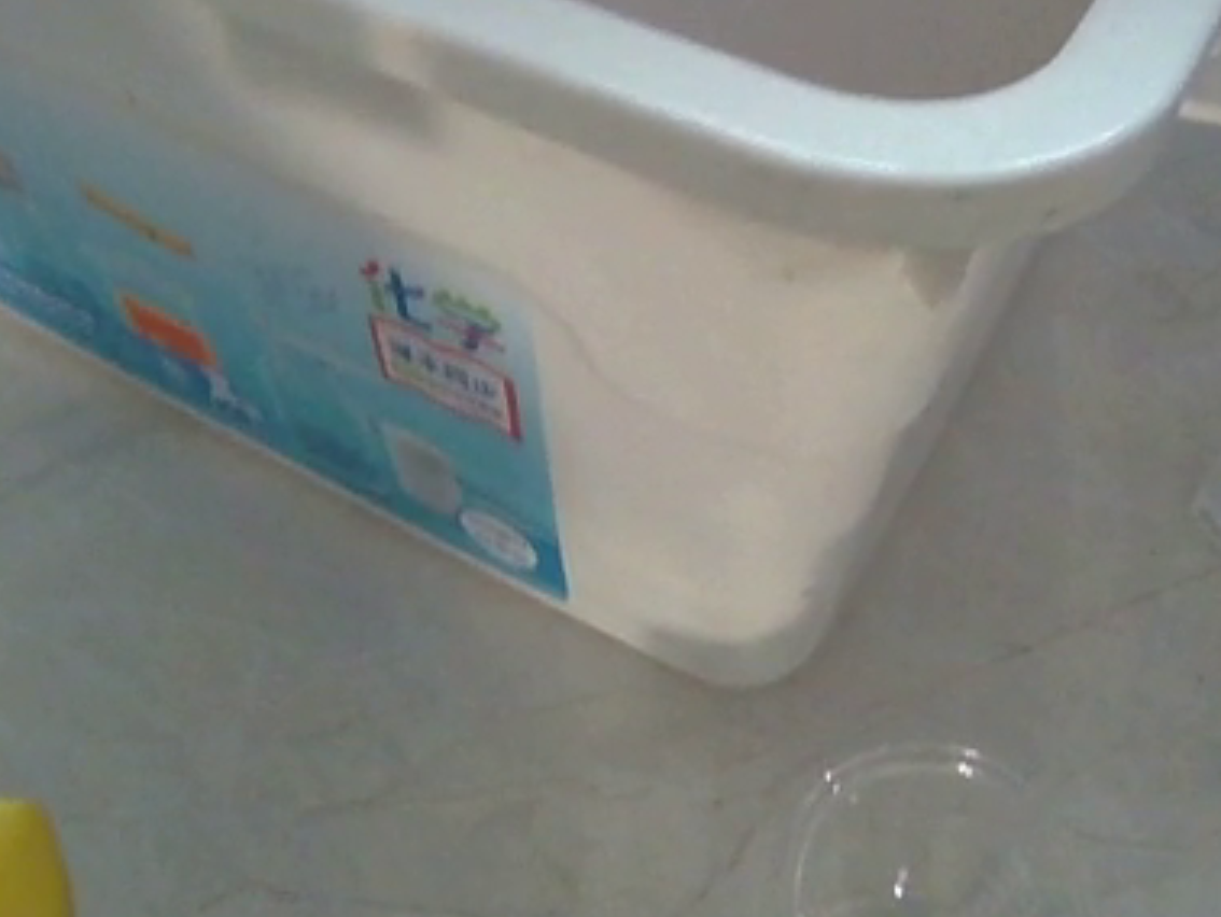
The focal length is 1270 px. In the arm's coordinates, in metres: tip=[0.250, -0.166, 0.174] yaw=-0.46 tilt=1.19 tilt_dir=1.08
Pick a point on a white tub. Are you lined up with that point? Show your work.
White tub: pixel (618, 88)
Spot straight below the gripper: below the picture
Error right in the picture ≈ -0.006 m
Error up in the picture ≈ 0.070 m
Picture right, in the arm's axes = (cos(yaw), sin(yaw)) = (cos(-0.46), sin(-0.46)) = (0.896, -0.444)
Picture up, in the arm's axes = (-sin(yaw), cos(yaw)) = (0.444, 0.896)
Move = error right × picture right + error up × picture up = -0.006 × (0.896, -0.444) + 0.070 × (0.444, 0.896) = (0.026, 0.065) m
New position = tip + move = (0.250, -0.166) + (0.026, 0.065) = (0.276, -0.101) m
Distance to move = √(0.026² + 0.065²) = 0.070 m
Lined up (within 0.02 m)? 0.070 ≥ 0.02, so no
